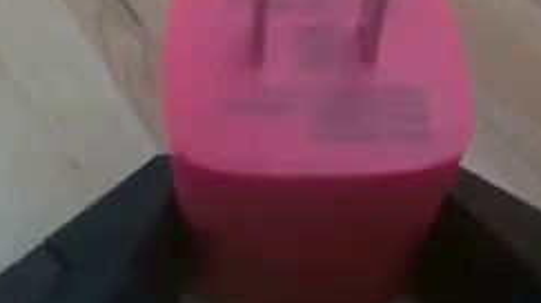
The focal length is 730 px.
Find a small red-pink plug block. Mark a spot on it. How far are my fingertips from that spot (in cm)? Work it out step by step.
Where the fingertips would meet: at (302, 183), depth ~ 10.9 cm
Small red-pink plug block: at (319, 134), depth ~ 7.6 cm
Forward = object depth - fingertip depth = 7.6 - 10.9 = -3.3 cm
Right of the fingertips ~ -0.1 cm
Down from the fingertips ~ -1.1 cm
Total distance = sqrt(forward**2 + right**2 + down**2) = sqrt((-3.3)**2 + (-0.1)**2 + (-1.1)**2) = 3.5 cm
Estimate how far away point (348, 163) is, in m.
0.074
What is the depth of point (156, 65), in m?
0.134
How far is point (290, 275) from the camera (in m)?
0.093
